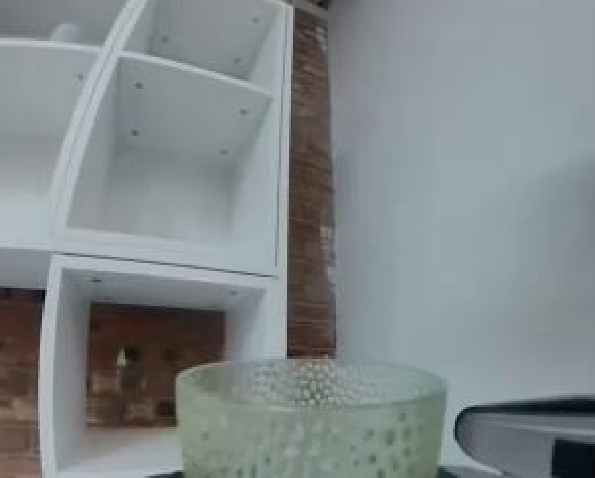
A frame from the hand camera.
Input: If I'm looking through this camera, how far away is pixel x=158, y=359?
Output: It's 552 mm away.
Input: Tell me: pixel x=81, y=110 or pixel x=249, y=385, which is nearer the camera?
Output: The closer one is pixel x=249, y=385.
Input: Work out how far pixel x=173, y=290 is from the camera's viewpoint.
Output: It's roughly 411 mm from the lens.
